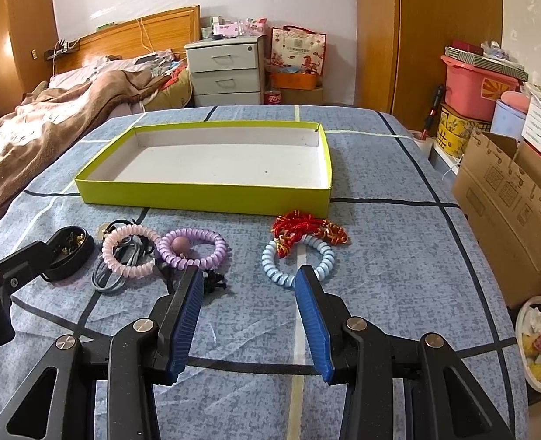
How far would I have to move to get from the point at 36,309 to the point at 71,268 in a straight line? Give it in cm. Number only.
5.2
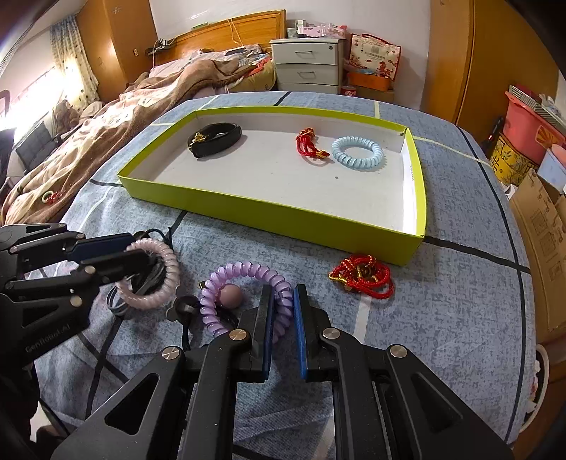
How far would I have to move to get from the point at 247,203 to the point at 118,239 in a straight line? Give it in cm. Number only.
10.2
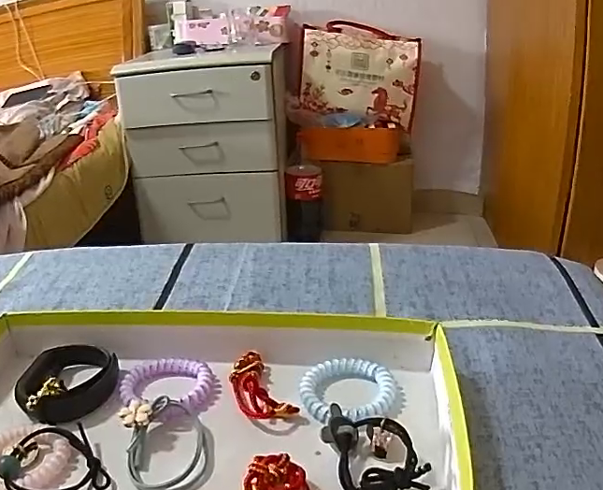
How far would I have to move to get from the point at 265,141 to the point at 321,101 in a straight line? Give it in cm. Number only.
32.6
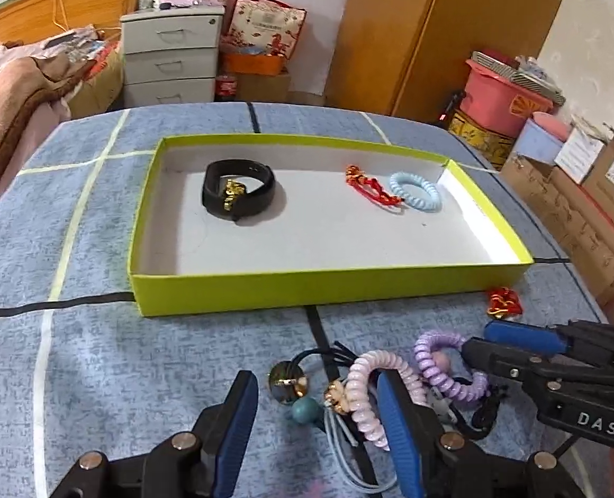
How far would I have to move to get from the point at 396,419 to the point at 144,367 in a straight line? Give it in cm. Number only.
11.8
